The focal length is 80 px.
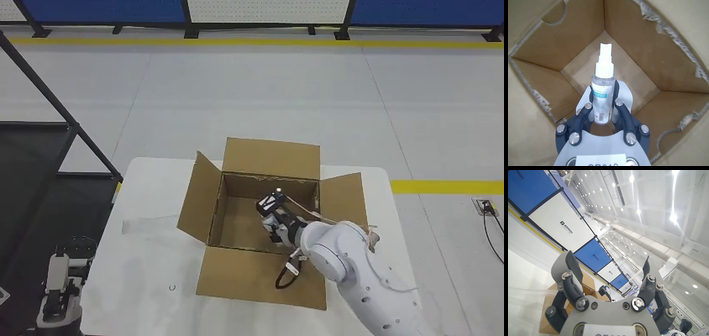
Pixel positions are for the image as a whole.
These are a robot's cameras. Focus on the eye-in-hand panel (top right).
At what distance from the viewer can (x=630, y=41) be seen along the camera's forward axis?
212mm

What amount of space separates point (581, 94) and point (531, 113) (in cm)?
15.8

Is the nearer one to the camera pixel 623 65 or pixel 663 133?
pixel 663 133

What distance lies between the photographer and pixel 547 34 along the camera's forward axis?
143mm

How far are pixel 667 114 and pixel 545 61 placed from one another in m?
0.32

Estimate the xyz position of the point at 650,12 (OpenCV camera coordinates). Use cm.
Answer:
(7.5, -12.0, 11.5)

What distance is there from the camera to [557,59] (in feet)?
0.71

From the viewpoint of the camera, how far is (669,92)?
0.21 m

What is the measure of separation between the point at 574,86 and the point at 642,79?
0.766 feet

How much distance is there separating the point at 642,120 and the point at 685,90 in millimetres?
126

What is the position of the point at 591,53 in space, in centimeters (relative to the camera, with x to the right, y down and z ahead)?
(-5.1, -10.6, 26.7)

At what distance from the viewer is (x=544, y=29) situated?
5.21 inches

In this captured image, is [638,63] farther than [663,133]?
Yes

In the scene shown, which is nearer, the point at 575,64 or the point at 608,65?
the point at 608,65

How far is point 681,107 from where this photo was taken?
0.485 feet

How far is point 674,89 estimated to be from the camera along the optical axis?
7.66 inches

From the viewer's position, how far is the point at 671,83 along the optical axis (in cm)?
18.7

